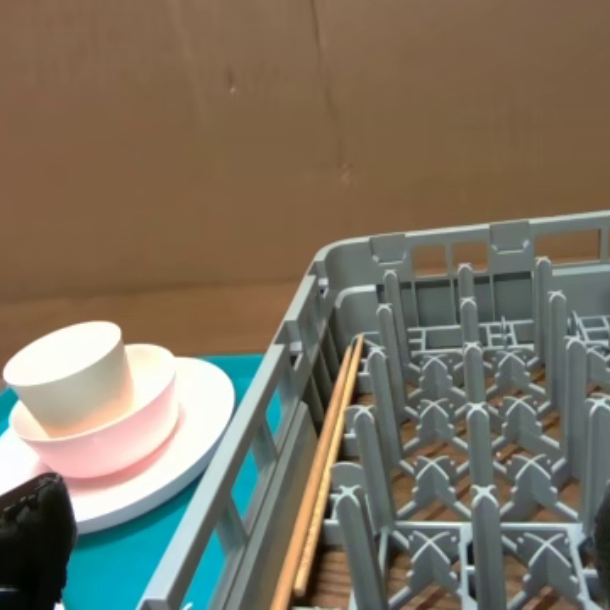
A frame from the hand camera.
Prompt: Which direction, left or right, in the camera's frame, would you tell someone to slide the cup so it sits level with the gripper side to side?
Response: right

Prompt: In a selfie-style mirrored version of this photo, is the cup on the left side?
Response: no

